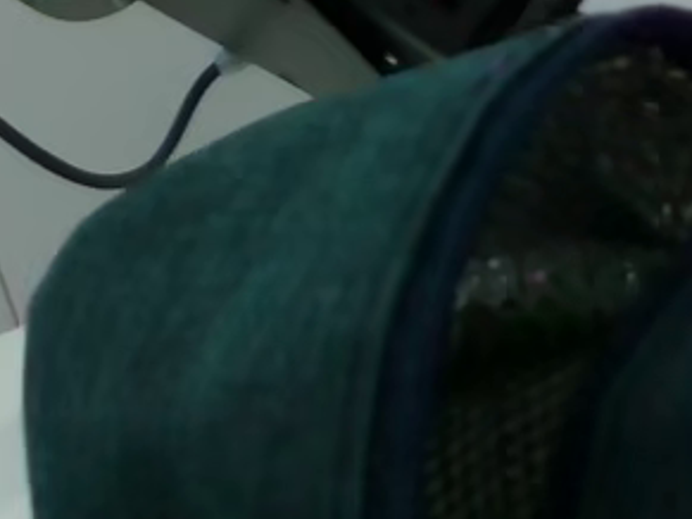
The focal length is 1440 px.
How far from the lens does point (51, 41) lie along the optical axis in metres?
1.218

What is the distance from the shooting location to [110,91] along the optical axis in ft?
4.099

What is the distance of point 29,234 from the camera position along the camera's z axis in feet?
4.191

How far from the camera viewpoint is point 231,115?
4.147 feet
